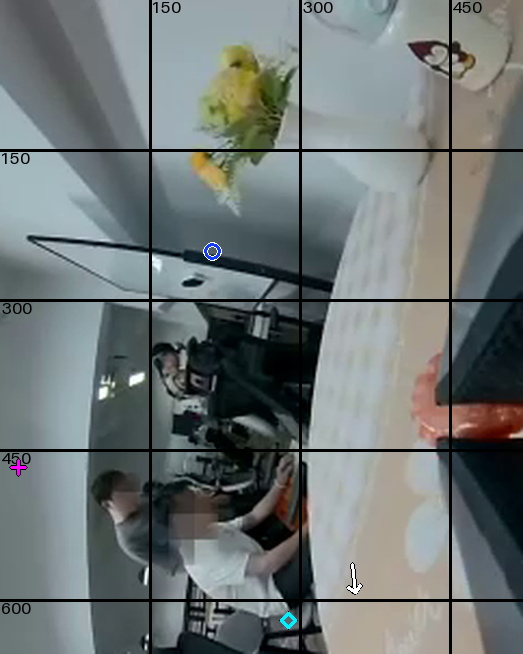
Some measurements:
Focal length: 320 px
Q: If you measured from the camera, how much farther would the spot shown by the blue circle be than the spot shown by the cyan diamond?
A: 1.02m
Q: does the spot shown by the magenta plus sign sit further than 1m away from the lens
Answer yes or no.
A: Yes
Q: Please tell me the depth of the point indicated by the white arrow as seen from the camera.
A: 0.33m
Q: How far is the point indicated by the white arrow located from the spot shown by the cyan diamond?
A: 1.42m
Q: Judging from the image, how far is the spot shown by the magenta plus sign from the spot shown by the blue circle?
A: 3.00m
